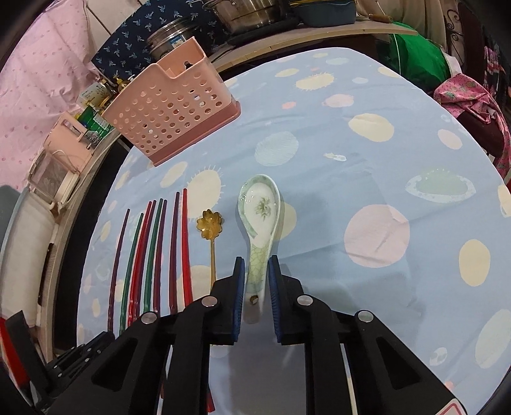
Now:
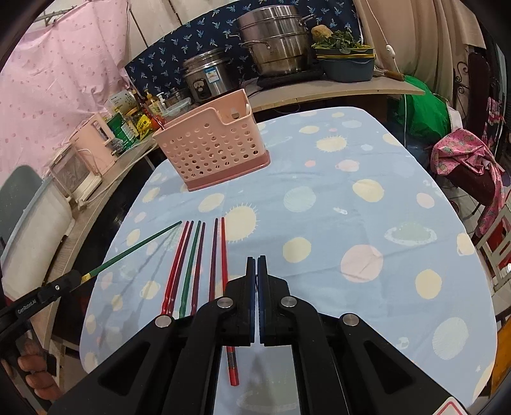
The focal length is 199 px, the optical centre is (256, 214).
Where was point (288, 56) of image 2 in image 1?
[257, 9]
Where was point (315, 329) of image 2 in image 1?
on the gripper
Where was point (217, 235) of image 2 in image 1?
[178, 213]
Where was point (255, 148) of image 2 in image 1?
[217, 99]
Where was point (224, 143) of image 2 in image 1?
[178, 101]
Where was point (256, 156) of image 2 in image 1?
[220, 108]
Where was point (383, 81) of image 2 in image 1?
[368, 23]
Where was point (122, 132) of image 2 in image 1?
[95, 123]
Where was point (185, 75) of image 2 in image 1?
[151, 51]
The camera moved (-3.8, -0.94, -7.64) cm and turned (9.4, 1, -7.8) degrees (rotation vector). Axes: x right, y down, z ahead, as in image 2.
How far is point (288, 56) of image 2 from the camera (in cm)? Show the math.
Match in image 1: (257, 9)
Lens distortion: too large to triangulate
Estimated depth ≈ 58.0 cm
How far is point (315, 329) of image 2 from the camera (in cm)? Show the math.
Match in image 1: it moves with the camera, so can't triangulate
Estimated depth ≈ 6.0 cm
